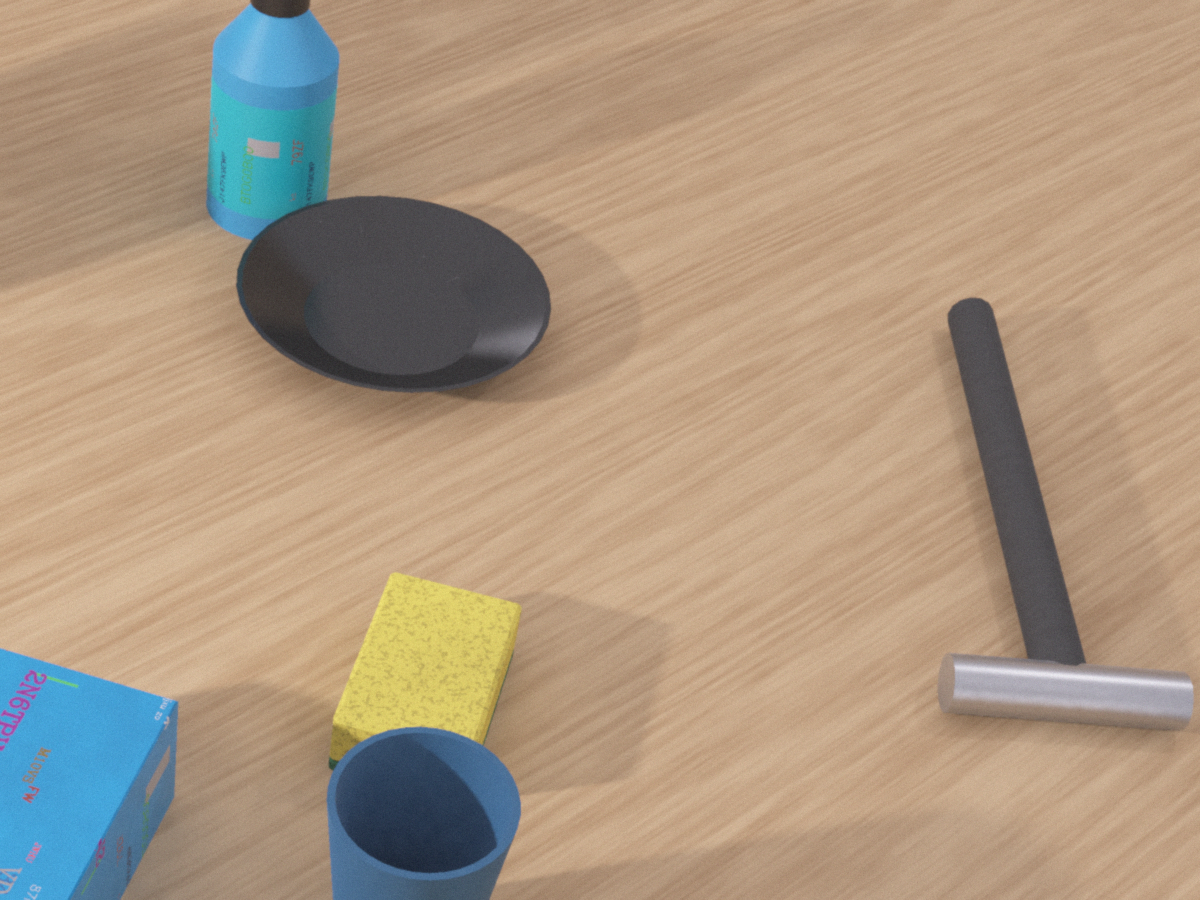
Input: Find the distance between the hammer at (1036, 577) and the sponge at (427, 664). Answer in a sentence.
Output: I'd say 29.8 cm.
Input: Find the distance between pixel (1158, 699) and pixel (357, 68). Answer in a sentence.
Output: I'd say 60.6 cm.
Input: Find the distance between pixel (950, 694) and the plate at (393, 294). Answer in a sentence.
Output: I'd say 36.4 cm.
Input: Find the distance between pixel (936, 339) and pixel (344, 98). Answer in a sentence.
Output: I'd say 36.8 cm.
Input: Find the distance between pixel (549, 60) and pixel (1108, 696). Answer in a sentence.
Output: I'd say 56.1 cm.
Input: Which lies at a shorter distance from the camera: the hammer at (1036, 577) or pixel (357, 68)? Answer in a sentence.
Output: That would be the hammer at (1036, 577).
